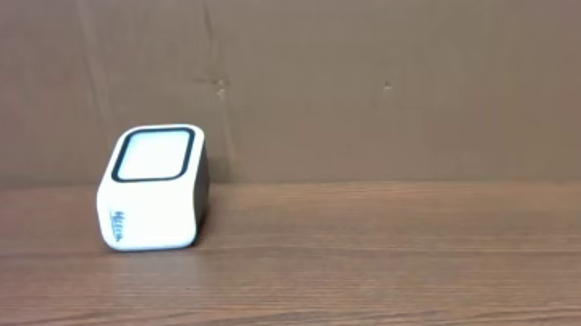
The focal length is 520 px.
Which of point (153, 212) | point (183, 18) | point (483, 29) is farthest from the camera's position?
point (183, 18)

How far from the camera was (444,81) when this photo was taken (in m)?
0.574

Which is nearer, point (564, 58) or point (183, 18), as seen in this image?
point (564, 58)

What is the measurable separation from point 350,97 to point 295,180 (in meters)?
0.126

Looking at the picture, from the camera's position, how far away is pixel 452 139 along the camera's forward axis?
0.595 m

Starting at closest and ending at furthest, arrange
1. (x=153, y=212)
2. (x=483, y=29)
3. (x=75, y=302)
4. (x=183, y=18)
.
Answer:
(x=75, y=302) < (x=153, y=212) < (x=483, y=29) < (x=183, y=18)

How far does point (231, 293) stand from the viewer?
0.438 m

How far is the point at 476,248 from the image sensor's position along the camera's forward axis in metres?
0.465

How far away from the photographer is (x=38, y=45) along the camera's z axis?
64.1cm

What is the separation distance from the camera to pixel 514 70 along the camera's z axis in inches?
21.85

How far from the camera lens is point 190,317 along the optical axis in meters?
0.414

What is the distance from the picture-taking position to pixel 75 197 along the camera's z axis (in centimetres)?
65.9

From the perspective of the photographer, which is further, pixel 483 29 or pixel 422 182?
pixel 422 182

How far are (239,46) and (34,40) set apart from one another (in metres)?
0.234

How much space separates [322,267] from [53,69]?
407 millimetres

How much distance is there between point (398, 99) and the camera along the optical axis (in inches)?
23.25

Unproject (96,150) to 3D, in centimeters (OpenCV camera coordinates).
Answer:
(-23.4, -1.4, 68.0)

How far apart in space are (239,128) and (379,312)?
0.318m

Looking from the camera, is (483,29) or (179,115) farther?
(179,115)

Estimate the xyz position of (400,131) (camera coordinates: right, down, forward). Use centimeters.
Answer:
(13.1, -3.7, 60.3)

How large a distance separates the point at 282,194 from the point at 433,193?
17.8 cm

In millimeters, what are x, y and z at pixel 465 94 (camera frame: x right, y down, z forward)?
(201, -78, 574)

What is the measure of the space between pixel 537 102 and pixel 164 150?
0.411m
